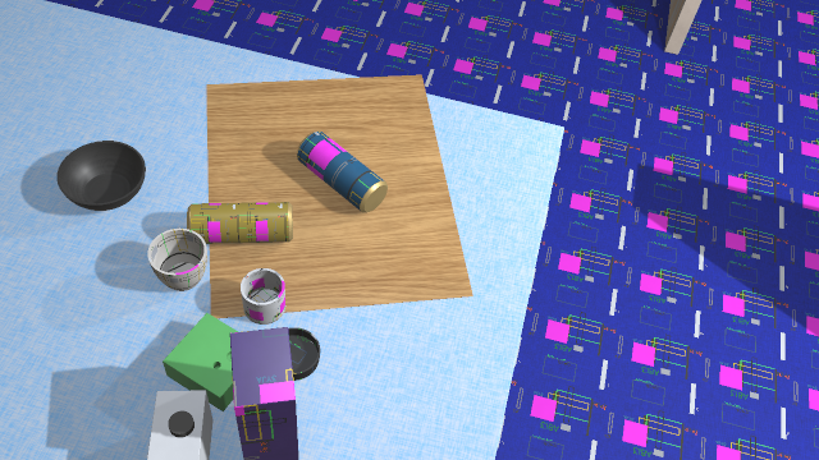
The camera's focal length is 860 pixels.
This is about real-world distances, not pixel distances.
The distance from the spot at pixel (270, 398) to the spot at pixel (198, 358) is 190 mm.
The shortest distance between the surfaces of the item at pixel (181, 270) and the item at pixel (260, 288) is 53 mm.
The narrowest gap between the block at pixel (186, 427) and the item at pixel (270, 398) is 33 mm.
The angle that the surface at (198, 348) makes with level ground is 0°.
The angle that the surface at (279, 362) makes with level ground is 0°.
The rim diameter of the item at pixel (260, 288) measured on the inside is 48 mm.
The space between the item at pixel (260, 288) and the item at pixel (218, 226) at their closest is 61 mm.
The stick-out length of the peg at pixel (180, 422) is 9 mm.
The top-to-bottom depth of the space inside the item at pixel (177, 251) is 54 mm.
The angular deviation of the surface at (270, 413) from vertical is 0°.
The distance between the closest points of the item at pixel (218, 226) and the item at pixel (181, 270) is 7 mm.
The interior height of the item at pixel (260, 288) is 42 mm.
